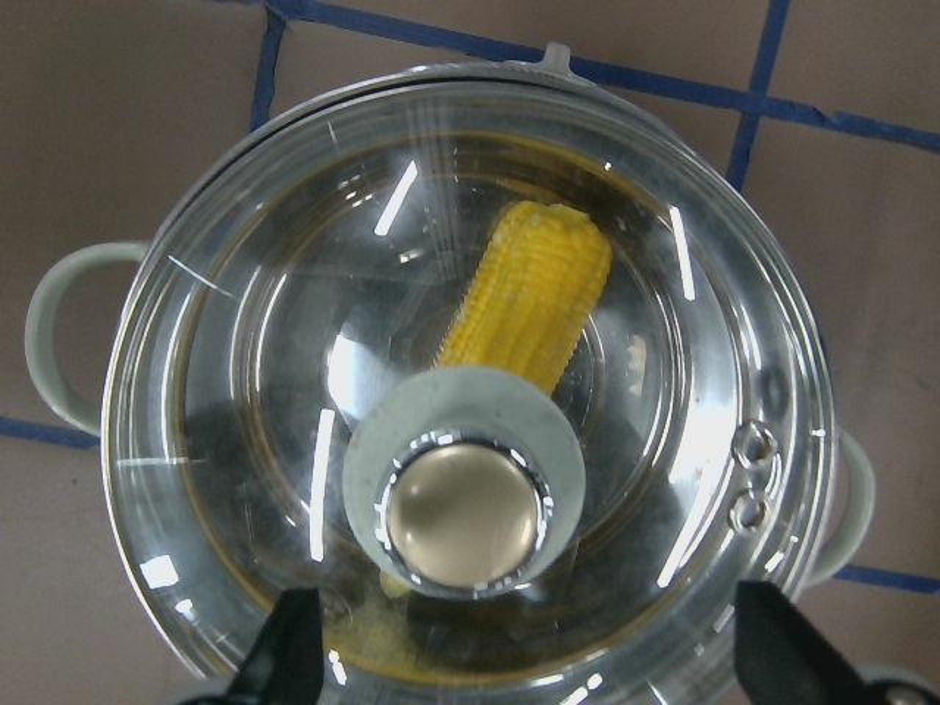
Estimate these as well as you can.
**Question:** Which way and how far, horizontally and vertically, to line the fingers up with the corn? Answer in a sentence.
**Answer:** Slide 1 centimeter right and 8 centimeters up.

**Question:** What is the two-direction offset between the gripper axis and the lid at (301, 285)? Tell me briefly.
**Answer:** 9 centimeters left and 7 centimeters up.

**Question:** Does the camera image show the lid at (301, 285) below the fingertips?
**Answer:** No.

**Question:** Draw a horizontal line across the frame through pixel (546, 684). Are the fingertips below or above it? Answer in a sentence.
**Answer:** In the frame, the fingertips are above pixel (546, 684).

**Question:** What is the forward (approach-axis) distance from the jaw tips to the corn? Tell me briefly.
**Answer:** About 11 centimeters along the axis.

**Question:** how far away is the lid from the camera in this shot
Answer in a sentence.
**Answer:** I'd estimate 31 centimeters.

